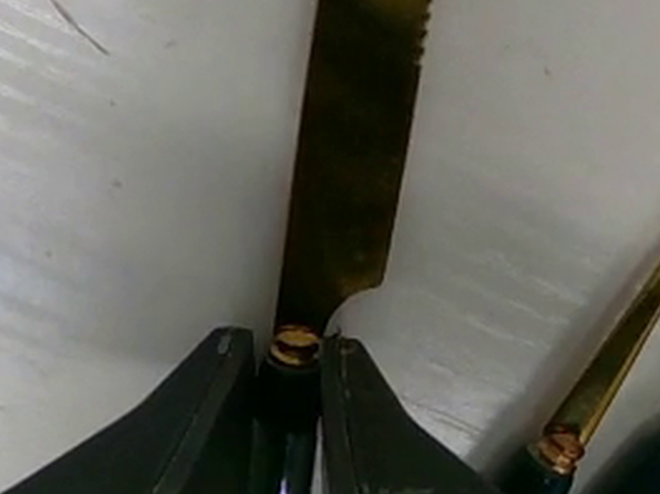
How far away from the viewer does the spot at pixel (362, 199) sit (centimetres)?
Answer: 14.3 centimetres
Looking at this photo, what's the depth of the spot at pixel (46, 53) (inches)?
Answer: 5.2 inches
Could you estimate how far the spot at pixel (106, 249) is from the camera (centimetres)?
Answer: 14.3 centimetres
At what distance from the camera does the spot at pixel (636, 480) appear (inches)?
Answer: 6.3 inches
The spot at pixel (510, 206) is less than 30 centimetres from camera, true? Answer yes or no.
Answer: Yes
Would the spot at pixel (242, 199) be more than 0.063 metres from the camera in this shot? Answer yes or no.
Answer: Yes
